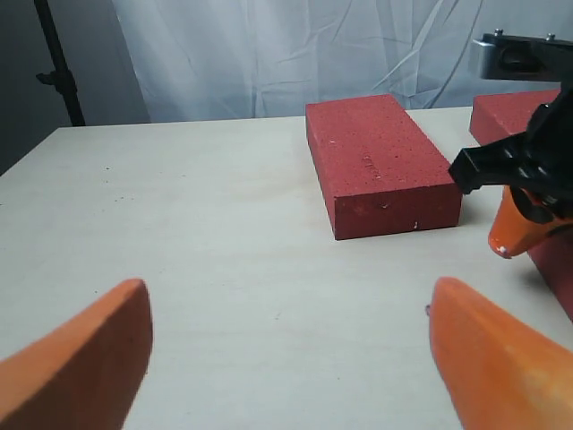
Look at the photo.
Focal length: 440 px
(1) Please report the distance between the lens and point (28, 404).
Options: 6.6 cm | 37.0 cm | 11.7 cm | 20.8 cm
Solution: 6.6 cm
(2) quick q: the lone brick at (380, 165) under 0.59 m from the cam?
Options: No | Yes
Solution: Yes
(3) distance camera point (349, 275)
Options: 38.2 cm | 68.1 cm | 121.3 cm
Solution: 38.2 cm
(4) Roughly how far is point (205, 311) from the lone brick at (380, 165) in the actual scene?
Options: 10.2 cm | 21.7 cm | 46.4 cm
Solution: 21.7 cm
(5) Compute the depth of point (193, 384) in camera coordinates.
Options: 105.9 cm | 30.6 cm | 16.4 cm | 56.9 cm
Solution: 30.6 cm
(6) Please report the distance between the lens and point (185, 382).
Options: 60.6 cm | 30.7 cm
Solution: 30.7 cm
